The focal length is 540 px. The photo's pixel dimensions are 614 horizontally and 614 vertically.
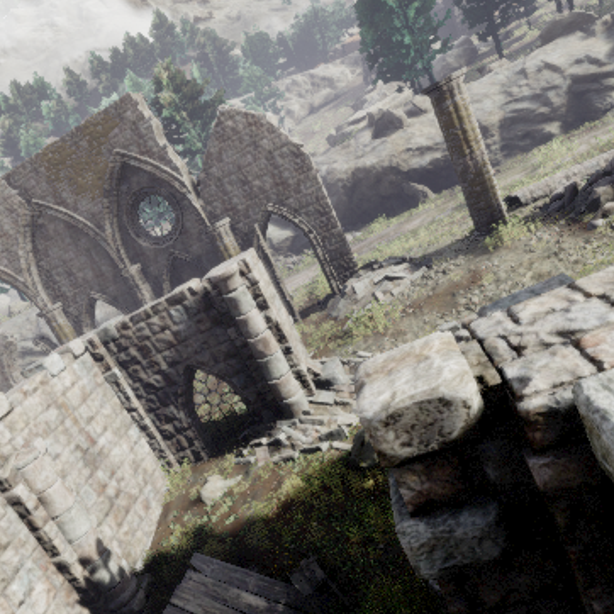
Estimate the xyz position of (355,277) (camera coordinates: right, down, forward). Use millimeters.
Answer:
(1613, -925, 19641)

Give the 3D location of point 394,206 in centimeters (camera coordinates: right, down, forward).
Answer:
(470, -539, 3179)

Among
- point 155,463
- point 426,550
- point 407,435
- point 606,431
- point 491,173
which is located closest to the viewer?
point 606,431

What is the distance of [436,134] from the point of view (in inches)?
1223

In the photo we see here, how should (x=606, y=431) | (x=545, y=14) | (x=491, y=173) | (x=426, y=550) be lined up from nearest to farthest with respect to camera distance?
(x=606, y=431) → (x=426, y=550) → (x=491, y=173) → (x=545, y=14)

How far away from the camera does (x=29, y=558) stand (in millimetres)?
9365

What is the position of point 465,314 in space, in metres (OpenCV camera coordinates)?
(4.18, 0.31, 15.08)

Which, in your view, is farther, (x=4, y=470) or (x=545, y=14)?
(x=545, y=14)

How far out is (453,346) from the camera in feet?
11.4

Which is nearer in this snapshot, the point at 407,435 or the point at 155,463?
the point at 407,435

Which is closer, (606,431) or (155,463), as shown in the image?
(606,431)

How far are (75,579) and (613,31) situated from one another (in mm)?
32800

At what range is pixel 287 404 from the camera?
1376 cm

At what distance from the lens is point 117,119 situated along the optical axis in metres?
19.0

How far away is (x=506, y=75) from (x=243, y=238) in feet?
63.1

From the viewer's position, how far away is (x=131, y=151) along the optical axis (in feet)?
63.1

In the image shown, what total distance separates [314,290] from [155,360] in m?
10.3

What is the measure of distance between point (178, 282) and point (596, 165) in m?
14.6

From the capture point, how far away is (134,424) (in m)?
14.6

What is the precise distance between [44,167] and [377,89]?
58382 millimetres

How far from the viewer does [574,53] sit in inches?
1142

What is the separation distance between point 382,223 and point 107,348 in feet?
58.6

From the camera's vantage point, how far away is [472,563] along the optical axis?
345 centimetres
